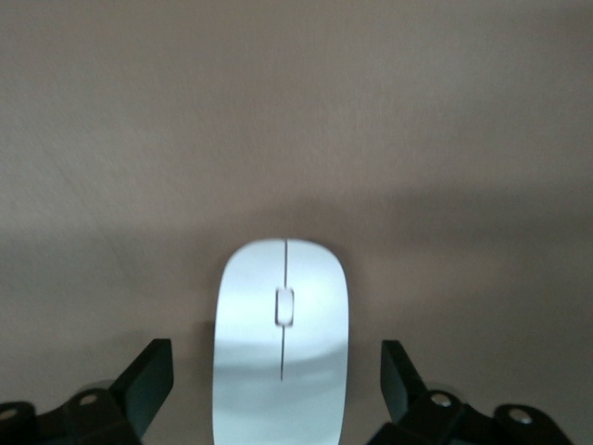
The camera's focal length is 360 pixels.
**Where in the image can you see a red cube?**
No red cube in this image

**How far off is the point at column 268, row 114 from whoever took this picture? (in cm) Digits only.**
16.3

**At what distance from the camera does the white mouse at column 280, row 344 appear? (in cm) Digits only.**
14.7

